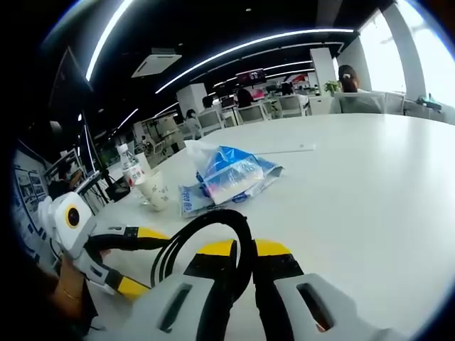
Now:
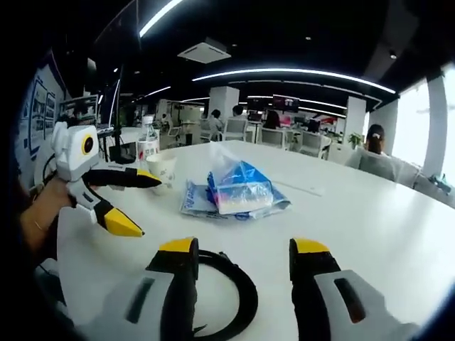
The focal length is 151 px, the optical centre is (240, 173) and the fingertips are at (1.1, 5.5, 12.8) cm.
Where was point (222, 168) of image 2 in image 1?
[203, 161]
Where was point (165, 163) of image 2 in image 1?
[152, 179]
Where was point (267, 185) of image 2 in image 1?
[251, 159]
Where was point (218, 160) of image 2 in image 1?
[198, 156]
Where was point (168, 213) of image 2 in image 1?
[173, 223]
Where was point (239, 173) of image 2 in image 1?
[220, 159]
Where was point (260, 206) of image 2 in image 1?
[252, 182]
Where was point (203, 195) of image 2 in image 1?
[199, 193]
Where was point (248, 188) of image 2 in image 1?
[233, 169]
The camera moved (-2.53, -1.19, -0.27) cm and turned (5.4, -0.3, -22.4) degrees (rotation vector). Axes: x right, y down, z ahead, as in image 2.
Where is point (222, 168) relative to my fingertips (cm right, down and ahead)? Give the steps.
Same point in image 1: (203, 161)
Lens distortion: small
Without the rotation = (203, 161) rotated by (-5.4, 0.3, 22.4) degrees = (209, 162)
Disparity in x = 209 − 222 = -13 px
Pixels from centre = 209 − 240 = -31 px
Depth = (focal length × move right − pixels from centre × move ahead) ÷ disparity = (151 × (-2.53) − (-31) × (-0.27)) ÷ (-13) = (-382.03 − 8.37) ÷ (-13) = -390.4 ÷ (-13) = 30.0 cm
Right of the camera = (x − centre x) × depth ÷ focal length = (222 − 240) × 30.0 ÷ 151 = -3.6 cm
Down from the camera = (y − centre y) × depth ÷ focal length = (168 − 173) × 30.0 ÷ 151 = -1.0 cm
Offset = (right, down, depth) − fingertips = (-3.6, -1.0, 30.0) − (1.1, 5.5, 12.8) = (-4.7, -6.5, 17.2) cm
Between the fingers? no
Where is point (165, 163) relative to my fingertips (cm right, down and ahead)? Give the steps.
Same point in image 1: (152, 179)
Lens distortion: too large to triangulate
Estimated depth ≈ 29.4 cm
Right of the camera ≈ -16.1 cm
Down from the camera ≈ -2.2 cm
Offset = (right, down, depth) − fingertips = (-16.1, -2.2, 29.4) − (1.1, 5.5, 12.8) = (-17.2, -7.7, 16.6) cm
Between the fingers? no
